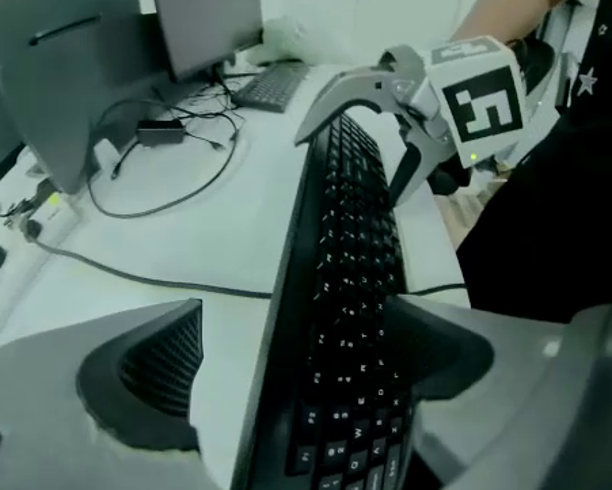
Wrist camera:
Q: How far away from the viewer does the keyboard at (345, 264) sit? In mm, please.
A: It's about 152 mm away.
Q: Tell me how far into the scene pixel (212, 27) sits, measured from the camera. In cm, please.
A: Around 29.0 cm.
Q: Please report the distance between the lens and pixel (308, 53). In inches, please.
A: Around 25.2 in.
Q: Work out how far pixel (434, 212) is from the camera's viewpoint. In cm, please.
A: Around 27.8 cm.
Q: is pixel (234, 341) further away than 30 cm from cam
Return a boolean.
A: false
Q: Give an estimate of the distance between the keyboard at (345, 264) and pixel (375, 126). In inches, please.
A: Around 15.7 in.
